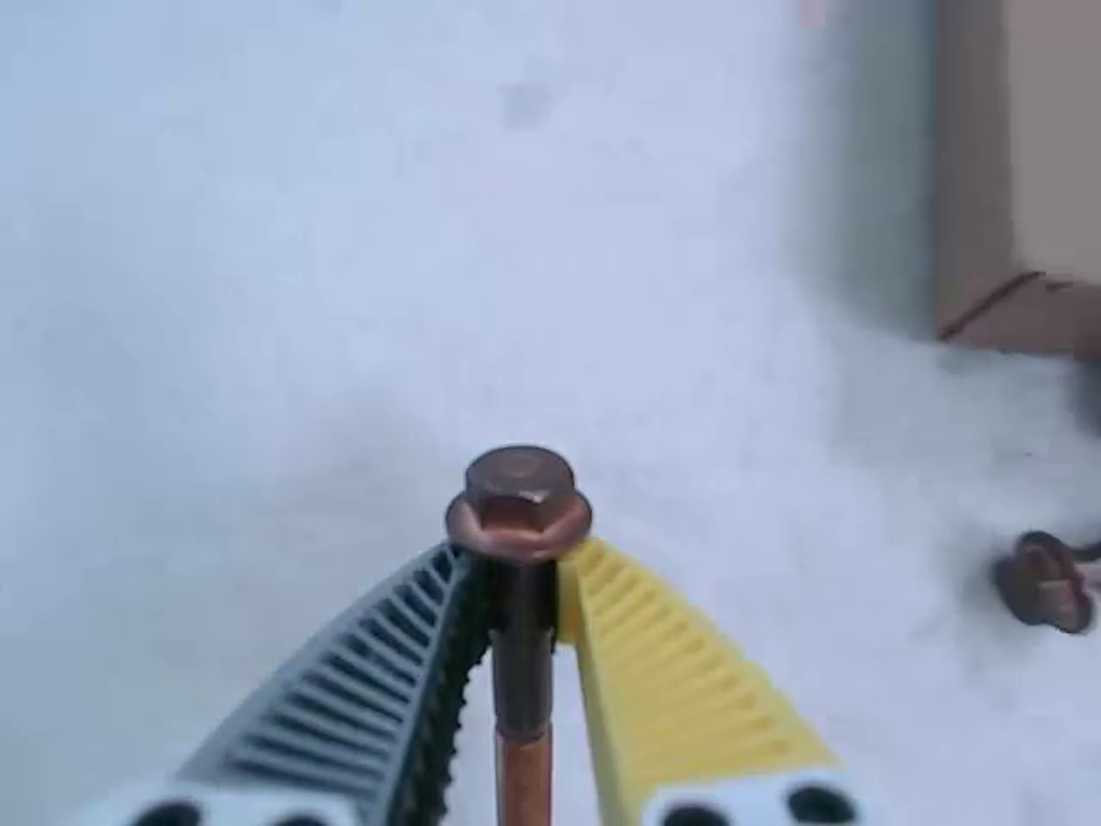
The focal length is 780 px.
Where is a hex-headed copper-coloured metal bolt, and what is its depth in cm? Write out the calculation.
Location: (1045, 577)
Opposite edges: (1036, 624), (1056, 538)
Size in the image = √((1056 − 1036)² + (624 − 538)²) = 88 px
Actual size ≈ 1.8 cm
Depth = focal length × actual size ÷ size in the image = 780 × 1.8 ÷ 88 = 16.0 cm
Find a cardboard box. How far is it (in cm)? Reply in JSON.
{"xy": [1019, 61], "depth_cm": 15.7}
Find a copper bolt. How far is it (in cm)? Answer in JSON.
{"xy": [522, 511], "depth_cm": 11.4}
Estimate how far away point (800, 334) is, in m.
0.19
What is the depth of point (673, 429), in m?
0.19
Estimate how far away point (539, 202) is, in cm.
20.9
